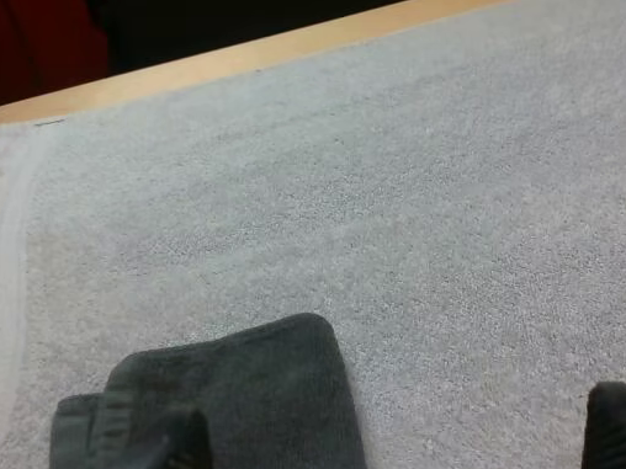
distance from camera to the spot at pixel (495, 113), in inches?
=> That's 21.0 inches.
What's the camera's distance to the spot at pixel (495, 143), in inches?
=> I'd say 20.0 inches.
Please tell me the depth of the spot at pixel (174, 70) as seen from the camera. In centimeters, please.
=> Roughly 67.5 centimeters from the viewpoint.
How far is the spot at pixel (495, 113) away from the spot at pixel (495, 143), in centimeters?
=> Best guess: 3.5 centimeters.
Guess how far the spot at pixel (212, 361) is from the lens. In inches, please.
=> Maybe 15.2 inches.
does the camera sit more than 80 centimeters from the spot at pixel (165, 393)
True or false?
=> False
